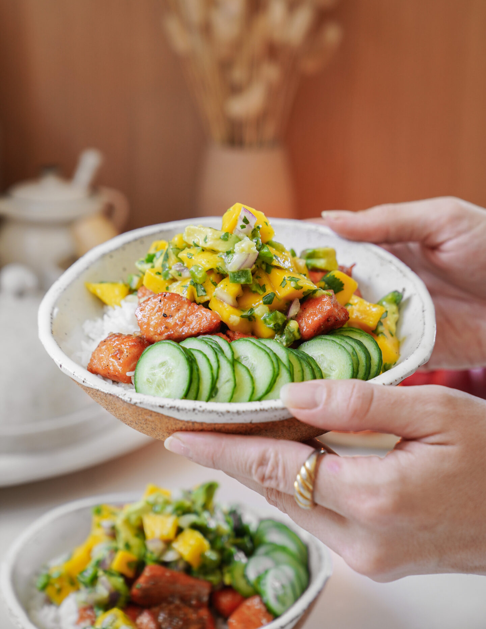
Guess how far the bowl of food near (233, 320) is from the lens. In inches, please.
15.4 inches or so.
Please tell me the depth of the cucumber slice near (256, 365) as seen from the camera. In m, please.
It's 0.363 meters away.
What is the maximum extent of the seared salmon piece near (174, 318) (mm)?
close to 38 millimeters
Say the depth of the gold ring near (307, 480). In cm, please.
Approximately 36.0 centimeters.
